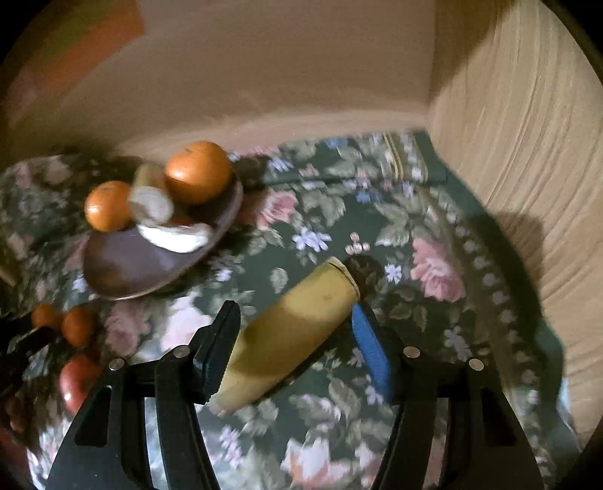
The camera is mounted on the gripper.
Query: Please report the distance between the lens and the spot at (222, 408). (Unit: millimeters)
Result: 100
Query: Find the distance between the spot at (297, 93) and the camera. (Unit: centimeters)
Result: 22.0
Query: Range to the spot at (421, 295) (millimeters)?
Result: 145
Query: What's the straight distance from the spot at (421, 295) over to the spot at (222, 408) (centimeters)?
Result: 14.7
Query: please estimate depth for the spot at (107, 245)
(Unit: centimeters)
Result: 19.7
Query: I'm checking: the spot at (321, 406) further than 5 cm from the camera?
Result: Yes
